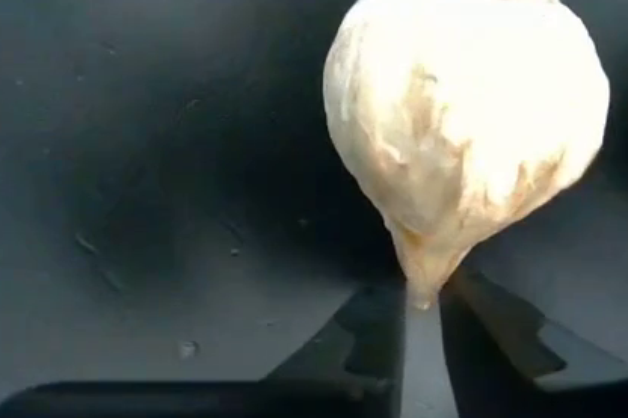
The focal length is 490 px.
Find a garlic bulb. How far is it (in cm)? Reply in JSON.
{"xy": [467, 83], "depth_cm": 7.3}
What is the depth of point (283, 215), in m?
0.102
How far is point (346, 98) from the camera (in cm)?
7.5
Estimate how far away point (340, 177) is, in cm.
10.2
